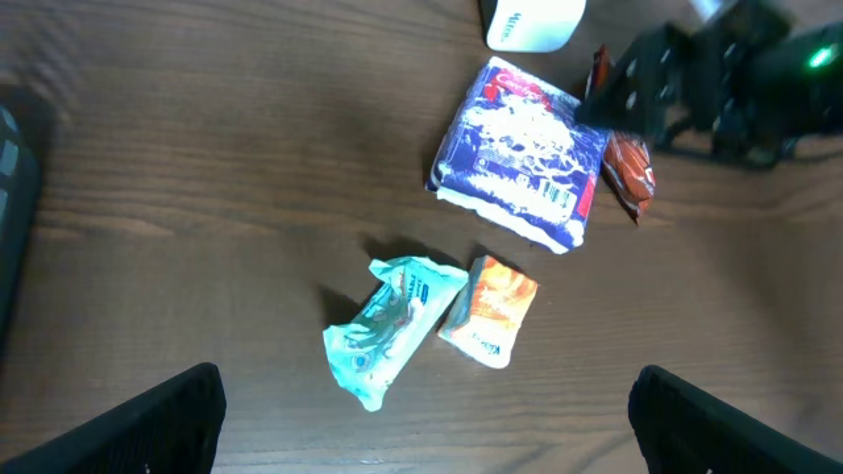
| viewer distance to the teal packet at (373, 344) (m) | 0.295 |
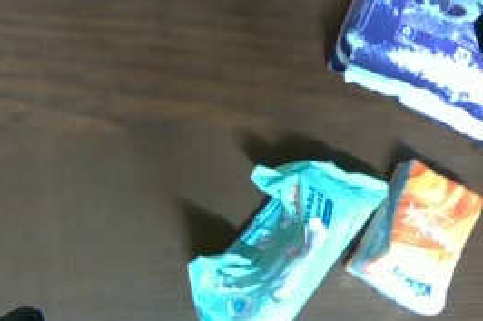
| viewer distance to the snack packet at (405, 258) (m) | 0.318 |
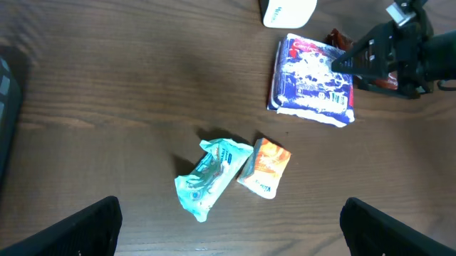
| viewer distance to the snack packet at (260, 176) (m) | 0.318 |
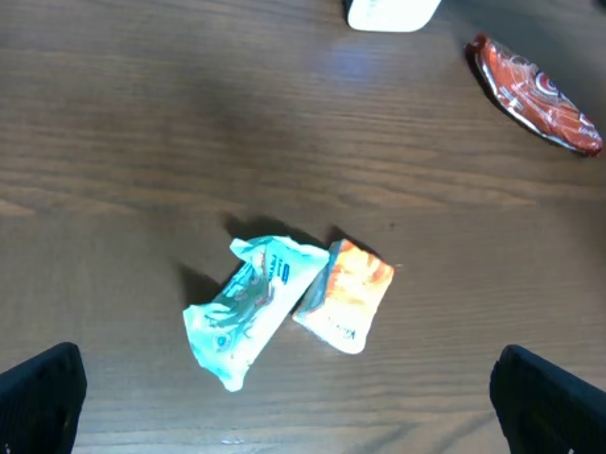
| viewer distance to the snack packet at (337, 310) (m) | 0.317 |
